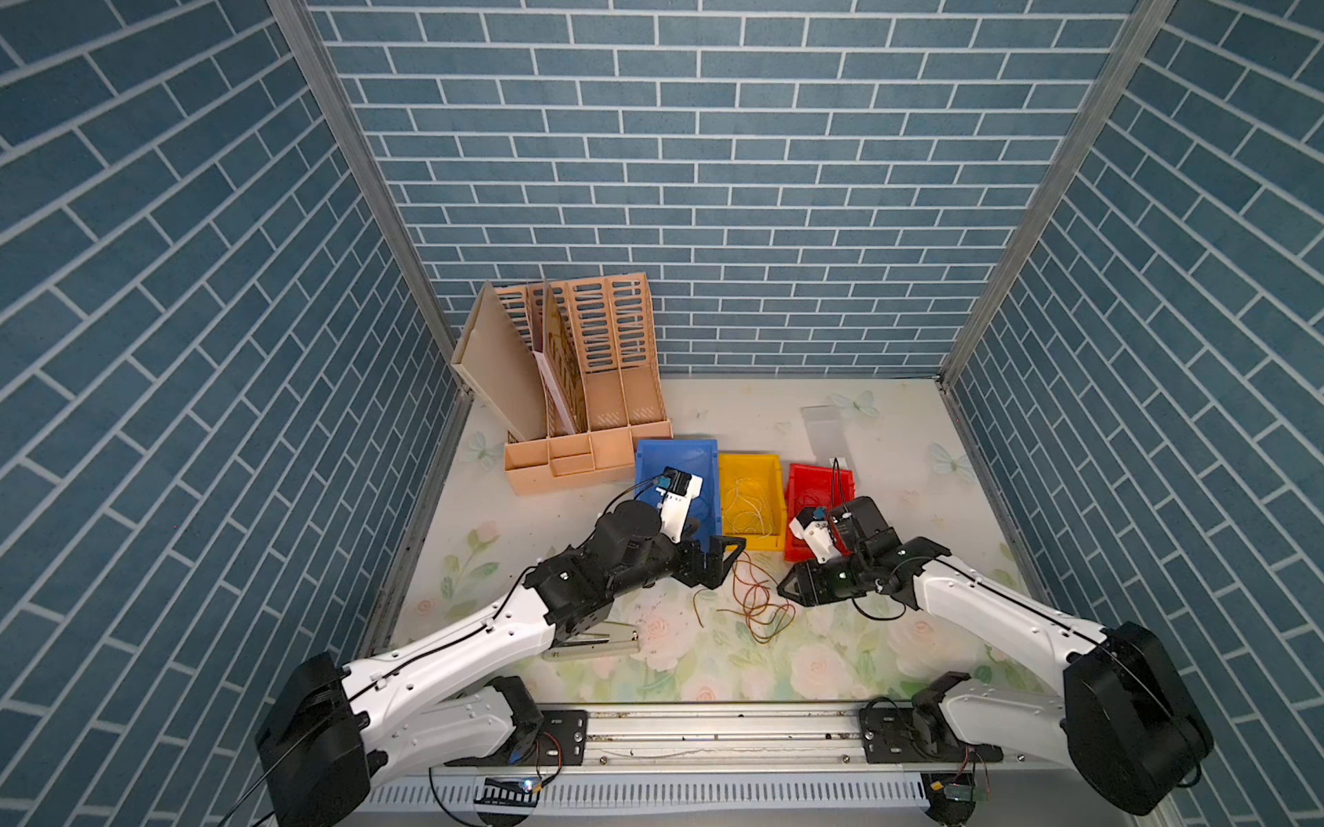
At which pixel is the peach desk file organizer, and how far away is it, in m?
(606, 326), 1.119 m
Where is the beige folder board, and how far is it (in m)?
(492, 349), 0.990 m
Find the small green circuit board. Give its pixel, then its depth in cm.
(963, 792), 71.7 cm
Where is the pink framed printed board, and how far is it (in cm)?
(555, 361), 90.6 cm
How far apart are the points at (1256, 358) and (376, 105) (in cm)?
125.8
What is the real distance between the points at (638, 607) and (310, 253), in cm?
75.8
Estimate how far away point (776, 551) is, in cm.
93.9
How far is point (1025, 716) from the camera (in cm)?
52.9
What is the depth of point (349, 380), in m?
0.846
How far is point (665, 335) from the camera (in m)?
1.185
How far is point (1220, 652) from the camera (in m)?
0.637
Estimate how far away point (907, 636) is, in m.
0.856
